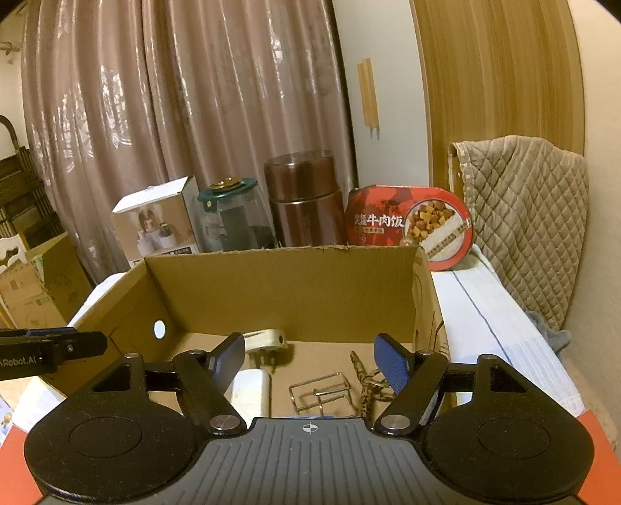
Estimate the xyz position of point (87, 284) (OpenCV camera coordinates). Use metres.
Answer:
(-0.970, 0.070, 1.004)

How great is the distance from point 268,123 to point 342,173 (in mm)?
419

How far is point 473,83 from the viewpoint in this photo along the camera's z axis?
40.7 centimetres

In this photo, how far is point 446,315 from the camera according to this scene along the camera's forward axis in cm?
35.3

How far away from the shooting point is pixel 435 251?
42.5 cm

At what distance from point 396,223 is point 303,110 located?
982 millimetres

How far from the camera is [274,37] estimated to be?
95.8 cm

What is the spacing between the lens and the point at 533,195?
1.498 ft

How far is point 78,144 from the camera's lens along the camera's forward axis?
1.113 meters

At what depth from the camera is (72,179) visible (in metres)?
1.201

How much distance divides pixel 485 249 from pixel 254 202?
44.2 cm

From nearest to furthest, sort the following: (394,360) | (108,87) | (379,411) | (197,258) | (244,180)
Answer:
1. (394,360)
2. (379,411)
3. (197,258)
4. (244,180)
5. (108,87)

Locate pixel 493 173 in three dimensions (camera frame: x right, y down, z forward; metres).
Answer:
(0.348, -0.179, 0.445)

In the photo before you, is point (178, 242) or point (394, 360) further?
point (178, 242)

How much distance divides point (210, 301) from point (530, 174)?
623 mm

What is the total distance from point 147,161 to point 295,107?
78.1cm

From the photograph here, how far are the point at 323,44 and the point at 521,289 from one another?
3.978ft

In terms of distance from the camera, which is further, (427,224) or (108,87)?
(108,87)

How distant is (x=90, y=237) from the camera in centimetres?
137.9

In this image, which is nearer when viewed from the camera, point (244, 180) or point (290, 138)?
point (244, 180)

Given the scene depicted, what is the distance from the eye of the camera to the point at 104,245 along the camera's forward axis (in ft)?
4.657

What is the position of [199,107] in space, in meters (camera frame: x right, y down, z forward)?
(-0.505, -0.742, 1.122)

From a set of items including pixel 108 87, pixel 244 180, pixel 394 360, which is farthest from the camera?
pixel 108 87
